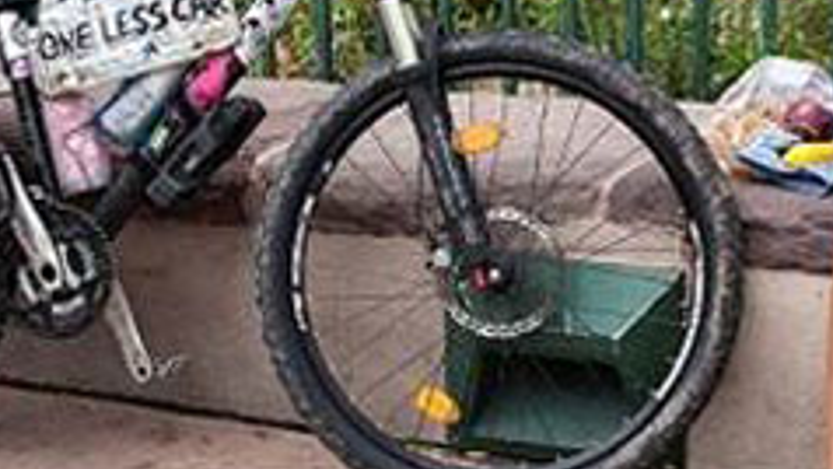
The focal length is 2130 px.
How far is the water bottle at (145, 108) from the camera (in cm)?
384.4
